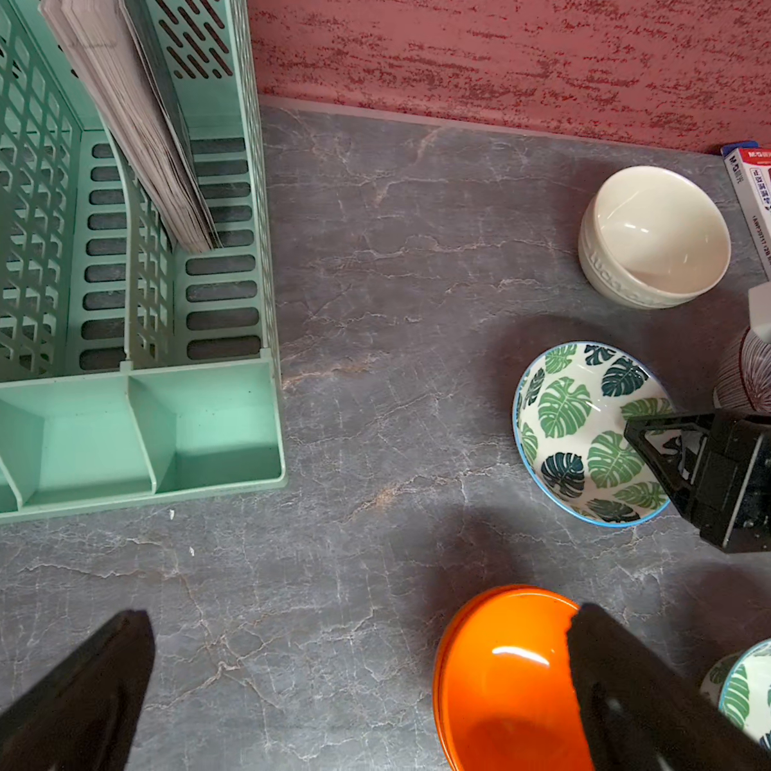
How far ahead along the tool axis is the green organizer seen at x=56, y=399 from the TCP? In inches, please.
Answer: 6.8
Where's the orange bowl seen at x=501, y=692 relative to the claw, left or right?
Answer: right
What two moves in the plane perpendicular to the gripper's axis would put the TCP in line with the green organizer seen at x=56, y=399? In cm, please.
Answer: left by 18.7 / down by 4.3
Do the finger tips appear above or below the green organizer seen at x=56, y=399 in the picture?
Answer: below
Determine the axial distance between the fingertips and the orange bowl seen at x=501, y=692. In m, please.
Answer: 0.100
